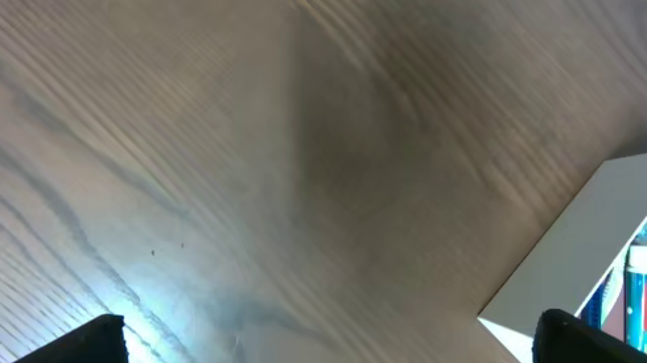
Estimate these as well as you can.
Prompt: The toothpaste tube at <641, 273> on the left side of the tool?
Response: No

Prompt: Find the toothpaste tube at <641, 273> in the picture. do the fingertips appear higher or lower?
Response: Lower

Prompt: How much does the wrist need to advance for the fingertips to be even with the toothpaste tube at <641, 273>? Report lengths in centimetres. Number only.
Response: 22.4

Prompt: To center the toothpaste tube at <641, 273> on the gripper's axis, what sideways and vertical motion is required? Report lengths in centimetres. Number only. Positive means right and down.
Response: 27.5, 15.8

